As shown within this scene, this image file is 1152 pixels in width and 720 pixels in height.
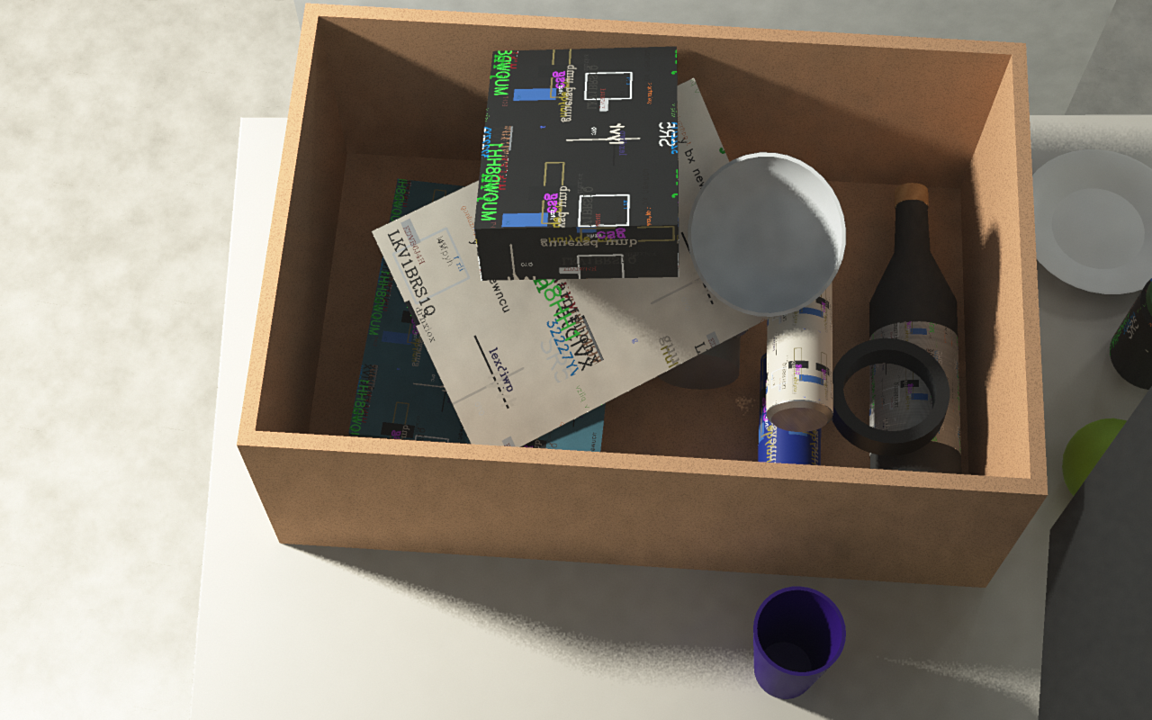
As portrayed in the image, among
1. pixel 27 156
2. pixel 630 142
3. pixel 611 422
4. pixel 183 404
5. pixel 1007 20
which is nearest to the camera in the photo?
pixel 630 142

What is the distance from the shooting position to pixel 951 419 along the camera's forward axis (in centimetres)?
151.9

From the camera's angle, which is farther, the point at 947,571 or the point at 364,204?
the point at 364,204

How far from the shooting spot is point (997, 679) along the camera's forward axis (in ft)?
4.904

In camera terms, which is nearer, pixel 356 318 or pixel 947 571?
pixel 947 571

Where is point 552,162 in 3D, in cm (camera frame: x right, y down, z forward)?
(-1.9, -15.5, 141.8)

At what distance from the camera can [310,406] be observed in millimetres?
1588

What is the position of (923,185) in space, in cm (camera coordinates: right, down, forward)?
(31.4, -15.7, 163.4)

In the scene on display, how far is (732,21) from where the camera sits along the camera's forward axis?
217.3 cm

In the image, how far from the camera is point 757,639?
1394 mm

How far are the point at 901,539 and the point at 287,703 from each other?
516mm

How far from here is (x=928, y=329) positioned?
1.544 metres

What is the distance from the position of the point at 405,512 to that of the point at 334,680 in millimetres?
160

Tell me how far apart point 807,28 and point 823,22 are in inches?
0.87

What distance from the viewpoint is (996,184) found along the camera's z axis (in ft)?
4.998

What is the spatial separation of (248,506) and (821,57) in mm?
619

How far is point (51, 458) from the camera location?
2519 millimetres
